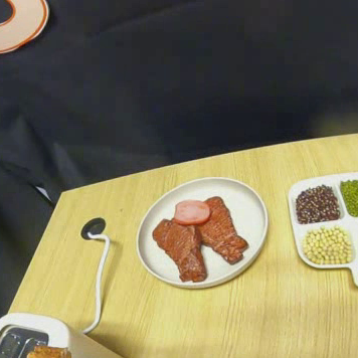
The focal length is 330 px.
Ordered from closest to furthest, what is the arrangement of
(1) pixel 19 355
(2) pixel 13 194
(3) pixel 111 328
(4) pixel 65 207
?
(1) pixel 19 355, (3) pixel 111 328, (4) pixel 65 207, (2) pixel 13 194

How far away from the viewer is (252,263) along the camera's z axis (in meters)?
0.423

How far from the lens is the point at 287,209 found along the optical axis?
0.477 metres

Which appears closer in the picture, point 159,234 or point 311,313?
point 311,313

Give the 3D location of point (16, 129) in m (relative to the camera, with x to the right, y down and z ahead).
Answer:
(-0.441, -0.182, 0.859)

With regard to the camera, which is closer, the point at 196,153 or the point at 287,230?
the point at 287,230

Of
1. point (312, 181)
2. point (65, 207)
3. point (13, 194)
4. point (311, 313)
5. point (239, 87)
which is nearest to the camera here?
point (311, 313)

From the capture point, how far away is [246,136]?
0.712 m

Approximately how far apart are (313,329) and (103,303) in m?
0.305

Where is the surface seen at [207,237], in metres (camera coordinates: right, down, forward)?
(0.042, 0.091, 0.465)

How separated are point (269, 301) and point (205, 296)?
0.088m

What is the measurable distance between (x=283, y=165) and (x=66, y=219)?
45.2 centimetres

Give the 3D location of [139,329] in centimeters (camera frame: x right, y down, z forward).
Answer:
(-4.2, 22.4, 39.3)

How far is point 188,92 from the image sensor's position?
0.669 meters

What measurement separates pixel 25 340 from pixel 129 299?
211 millimetres

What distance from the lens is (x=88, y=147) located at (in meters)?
0.883

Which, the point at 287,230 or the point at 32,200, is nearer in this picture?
the point at 287,230

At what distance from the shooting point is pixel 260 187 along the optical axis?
21.08 inches

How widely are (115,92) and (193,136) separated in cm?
20.3

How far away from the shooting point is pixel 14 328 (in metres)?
0.257

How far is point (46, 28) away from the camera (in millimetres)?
592

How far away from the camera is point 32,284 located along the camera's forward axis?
1.763 ft

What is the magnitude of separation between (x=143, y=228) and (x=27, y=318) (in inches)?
10.91
